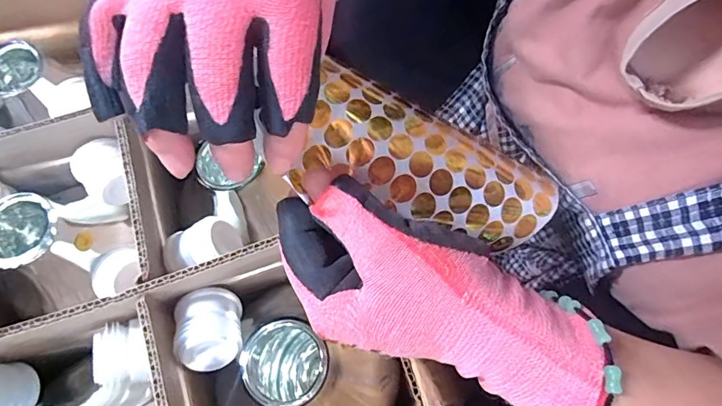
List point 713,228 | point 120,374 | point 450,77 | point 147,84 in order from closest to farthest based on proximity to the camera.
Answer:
point 147,84, point 713,228, point 120,374, point 450,77

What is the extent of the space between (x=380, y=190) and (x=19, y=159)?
0.31 metres

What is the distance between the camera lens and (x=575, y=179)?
0.26m

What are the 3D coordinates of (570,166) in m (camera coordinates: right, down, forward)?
(0.123, -0.021, 0.260)

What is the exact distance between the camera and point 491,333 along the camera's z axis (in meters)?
0.17

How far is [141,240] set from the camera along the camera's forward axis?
0.29 m

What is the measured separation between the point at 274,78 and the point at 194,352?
8.02 inches

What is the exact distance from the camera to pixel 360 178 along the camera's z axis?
0.669ft

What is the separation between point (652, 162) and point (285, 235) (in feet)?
0.60

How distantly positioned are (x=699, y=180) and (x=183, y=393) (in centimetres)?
30.8

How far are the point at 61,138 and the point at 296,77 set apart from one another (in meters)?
0.28

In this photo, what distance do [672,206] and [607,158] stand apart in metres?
0.04

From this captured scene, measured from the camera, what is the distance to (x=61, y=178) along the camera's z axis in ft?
1.25

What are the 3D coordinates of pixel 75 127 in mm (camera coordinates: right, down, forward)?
(-212, -57, 332)

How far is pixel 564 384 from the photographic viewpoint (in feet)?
0.58

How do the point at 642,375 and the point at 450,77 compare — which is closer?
the point at 642,375

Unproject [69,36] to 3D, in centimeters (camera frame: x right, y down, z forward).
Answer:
(-28.0, -16.0, 42.7)

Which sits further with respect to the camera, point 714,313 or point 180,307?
point 180,307

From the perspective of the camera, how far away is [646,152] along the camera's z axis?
0.22 meters

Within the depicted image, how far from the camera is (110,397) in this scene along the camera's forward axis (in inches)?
11.42

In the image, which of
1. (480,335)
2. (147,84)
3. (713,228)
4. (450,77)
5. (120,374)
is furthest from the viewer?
(450,77)

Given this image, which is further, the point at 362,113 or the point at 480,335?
the point at 362,113

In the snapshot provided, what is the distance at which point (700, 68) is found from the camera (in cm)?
22.4
